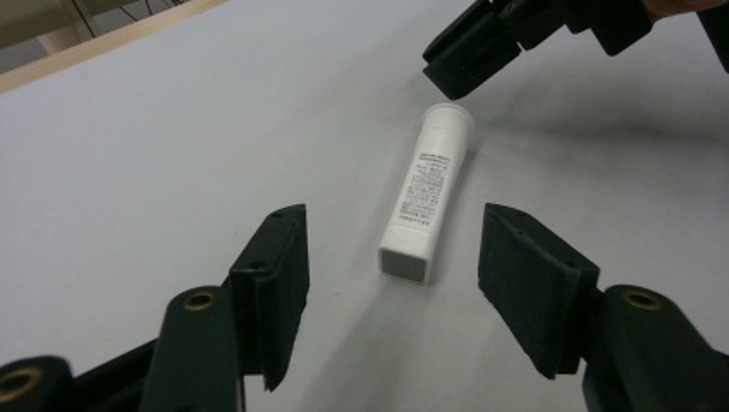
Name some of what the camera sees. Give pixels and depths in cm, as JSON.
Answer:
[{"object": "tube", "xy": [428, 193], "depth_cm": 15.5}]

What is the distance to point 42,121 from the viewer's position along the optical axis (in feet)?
0.780

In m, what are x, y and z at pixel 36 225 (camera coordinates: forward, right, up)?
(0.178, -0.157, -0.009)

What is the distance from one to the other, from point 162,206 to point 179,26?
22.9cm

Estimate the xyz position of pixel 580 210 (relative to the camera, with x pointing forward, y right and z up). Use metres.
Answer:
(0.170, 0.099, -0.002)

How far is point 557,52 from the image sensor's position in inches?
10.61

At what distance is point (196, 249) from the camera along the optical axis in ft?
0.538

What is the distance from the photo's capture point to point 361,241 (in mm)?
164

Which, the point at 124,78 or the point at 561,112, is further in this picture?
the point at 124,78

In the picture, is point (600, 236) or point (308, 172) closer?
point (600, 236)

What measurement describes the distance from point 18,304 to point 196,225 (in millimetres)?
73

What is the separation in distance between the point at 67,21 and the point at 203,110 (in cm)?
145.7

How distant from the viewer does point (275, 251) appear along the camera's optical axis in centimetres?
7.7

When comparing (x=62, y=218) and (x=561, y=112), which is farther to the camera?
(x=561, y=112)

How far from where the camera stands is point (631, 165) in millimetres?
188

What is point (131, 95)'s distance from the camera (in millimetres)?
255

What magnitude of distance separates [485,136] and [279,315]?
0.171 m

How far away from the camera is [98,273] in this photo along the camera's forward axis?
15.7cm
